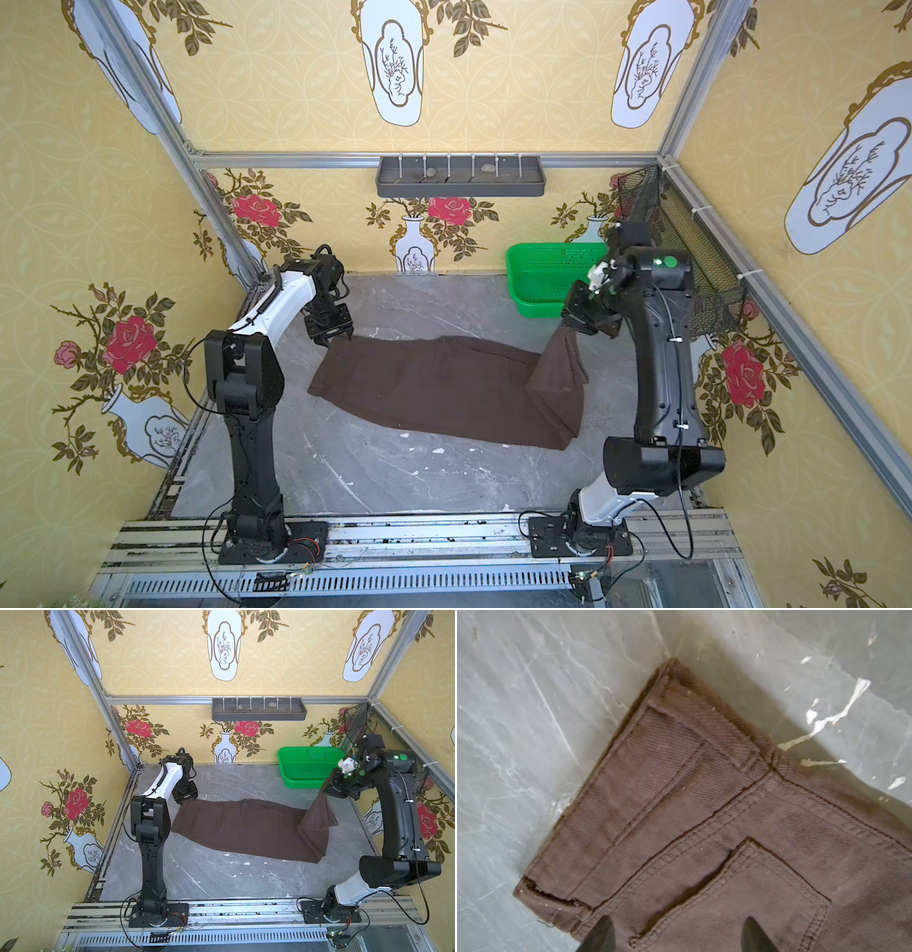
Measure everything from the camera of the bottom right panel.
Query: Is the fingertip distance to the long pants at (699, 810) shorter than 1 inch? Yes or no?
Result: No.
